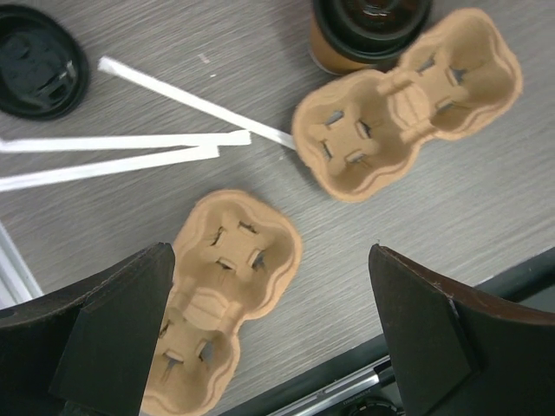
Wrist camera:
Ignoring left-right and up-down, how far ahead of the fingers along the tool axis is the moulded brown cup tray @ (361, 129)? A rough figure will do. 8 inches ahead.
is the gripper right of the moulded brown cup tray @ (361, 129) no
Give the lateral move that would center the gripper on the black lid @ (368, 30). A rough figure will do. I'd say 3 inches to the right.
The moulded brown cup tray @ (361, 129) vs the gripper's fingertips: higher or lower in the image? The moulded brown cup tray @ (361, 129) is higher in the image.
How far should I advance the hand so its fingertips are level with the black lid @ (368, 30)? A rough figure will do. Approximately 6 inches.
